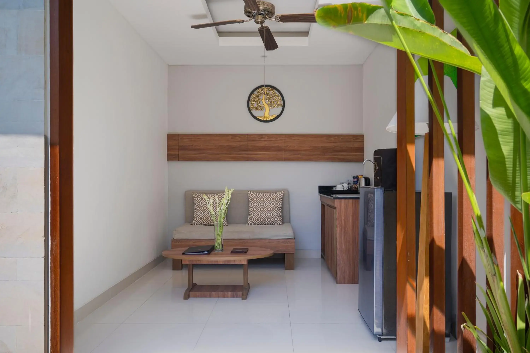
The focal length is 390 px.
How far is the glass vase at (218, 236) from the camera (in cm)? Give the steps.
Endpoints: (219, 220), (219, 252)
Physical size ≈ 31.2 cm
Size in the image = 252 - 220 = 32 px
Distance = focal length · physical size / size in the image = 390 · 31.2 / 32 = 380.2 cm
